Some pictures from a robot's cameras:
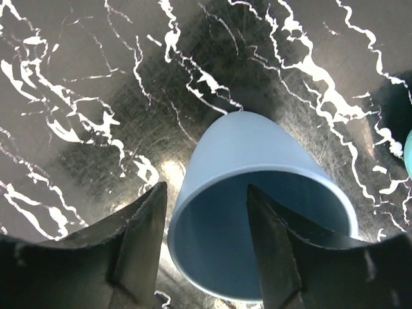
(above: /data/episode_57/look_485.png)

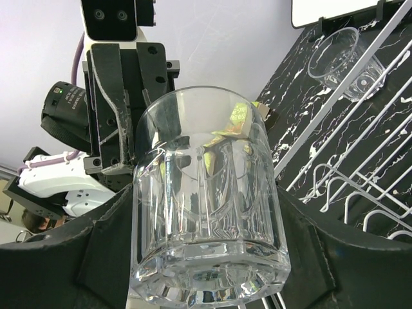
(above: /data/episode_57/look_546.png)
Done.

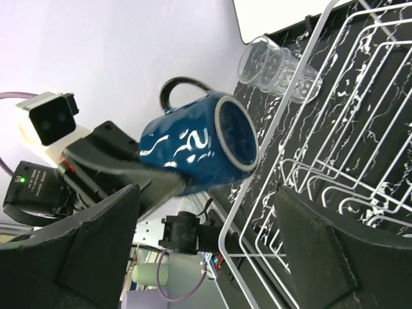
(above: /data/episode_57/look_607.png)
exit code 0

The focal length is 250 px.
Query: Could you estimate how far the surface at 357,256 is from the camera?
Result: ~6.4cm
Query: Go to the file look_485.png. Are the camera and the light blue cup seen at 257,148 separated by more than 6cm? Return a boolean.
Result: true
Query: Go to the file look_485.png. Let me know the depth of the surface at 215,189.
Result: ~18.3cm
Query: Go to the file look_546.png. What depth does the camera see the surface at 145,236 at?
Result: ~9.2cm
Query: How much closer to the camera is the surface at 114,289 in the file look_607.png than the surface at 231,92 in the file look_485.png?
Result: 7.7cm
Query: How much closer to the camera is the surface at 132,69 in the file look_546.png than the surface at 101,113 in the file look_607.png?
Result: 53.0cm
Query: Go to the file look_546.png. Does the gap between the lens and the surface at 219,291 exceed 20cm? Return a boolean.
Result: false
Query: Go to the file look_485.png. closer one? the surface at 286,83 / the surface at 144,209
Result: the surface at 144,209
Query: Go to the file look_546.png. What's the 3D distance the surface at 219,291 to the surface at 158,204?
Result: ~4.2cm
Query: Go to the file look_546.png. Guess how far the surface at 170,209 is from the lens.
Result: ~9.3cm
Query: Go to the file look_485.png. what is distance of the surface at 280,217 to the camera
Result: ~9.1cm
